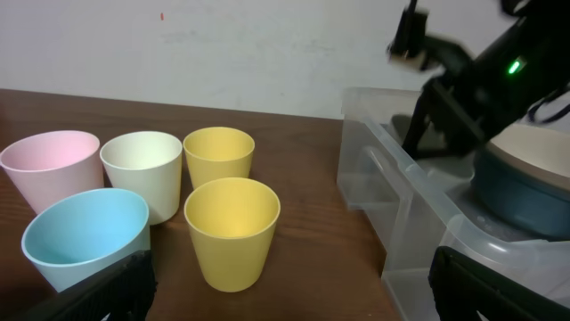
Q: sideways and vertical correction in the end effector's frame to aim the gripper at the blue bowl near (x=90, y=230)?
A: 16.3 cm left and 8.4 cm down
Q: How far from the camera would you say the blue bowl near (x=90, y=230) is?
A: 23.8 cm
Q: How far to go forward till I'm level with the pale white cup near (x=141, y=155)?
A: 22.3 cm
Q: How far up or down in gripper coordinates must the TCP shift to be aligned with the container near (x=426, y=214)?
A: 4.9 cm down
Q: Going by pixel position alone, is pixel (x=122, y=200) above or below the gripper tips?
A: above
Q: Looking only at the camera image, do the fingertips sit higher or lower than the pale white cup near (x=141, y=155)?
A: lower
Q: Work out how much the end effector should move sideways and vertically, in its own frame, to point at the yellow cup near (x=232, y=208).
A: 5.1 cm left and 8.8 cm down
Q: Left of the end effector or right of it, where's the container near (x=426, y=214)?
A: right
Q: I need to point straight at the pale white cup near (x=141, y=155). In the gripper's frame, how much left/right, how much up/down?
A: 16.4 cm left and 6.5 cm down
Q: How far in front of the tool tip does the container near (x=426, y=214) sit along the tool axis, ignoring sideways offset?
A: 9.3 cm
